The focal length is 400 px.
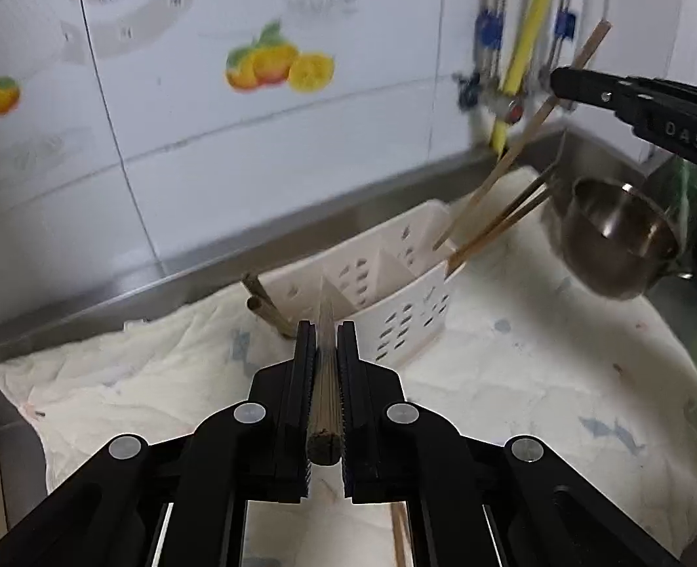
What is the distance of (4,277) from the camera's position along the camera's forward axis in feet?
0.88

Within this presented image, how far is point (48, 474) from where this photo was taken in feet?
0.93

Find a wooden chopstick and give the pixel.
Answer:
[324, 390]

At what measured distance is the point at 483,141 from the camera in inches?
20.23

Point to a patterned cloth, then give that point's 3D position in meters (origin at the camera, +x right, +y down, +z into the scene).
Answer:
[552, 385], at (0.222, 0.117, 0.394)

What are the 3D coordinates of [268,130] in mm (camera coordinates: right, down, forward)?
(-70, -134, 334)

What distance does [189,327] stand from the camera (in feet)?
1.20

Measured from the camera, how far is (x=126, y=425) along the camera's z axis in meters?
0.34

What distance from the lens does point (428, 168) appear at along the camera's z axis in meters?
0.47

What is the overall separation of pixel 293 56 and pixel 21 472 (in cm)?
51.4

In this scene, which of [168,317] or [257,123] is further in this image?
[168,317]

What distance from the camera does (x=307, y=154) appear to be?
37.5 centimetres

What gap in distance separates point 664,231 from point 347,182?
1.543 ft

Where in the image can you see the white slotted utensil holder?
(389, 293)

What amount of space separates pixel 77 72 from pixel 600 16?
0.68 m

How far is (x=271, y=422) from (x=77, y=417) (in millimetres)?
376

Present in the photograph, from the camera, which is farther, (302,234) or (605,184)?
(605,184)

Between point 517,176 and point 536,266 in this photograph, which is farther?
point 517,176

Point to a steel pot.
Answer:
(617, 234)

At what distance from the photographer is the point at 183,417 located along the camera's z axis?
363 millimetres

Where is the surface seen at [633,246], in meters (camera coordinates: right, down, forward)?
(0.435, -0.041, 0.505)
